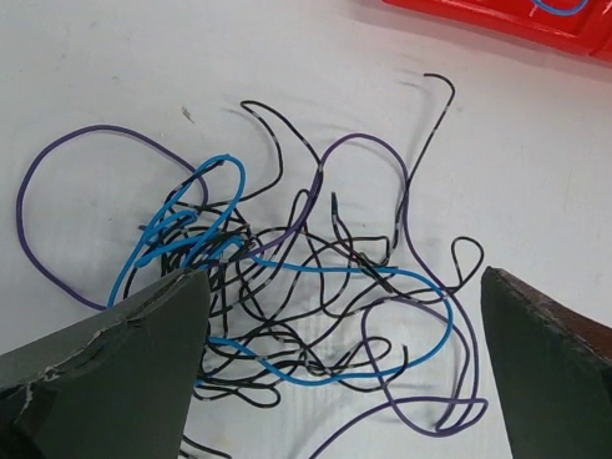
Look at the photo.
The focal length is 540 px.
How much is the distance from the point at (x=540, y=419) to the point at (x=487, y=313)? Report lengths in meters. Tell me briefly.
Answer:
The point at (x=540, y=419) and the point at (x=487, y=313) sit about 0.043m from each other.
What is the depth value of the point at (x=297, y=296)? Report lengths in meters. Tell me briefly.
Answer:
In camera coordinates, the point at (x=297, y=296) has a depth of 0.231m.
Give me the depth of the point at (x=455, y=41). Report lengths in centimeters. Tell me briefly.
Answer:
Seen from the camera, the point at (x=455, y=41) lies at a depth of 27.5cm.
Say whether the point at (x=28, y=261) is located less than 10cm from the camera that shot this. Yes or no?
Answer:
no
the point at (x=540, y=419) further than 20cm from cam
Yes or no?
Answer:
no
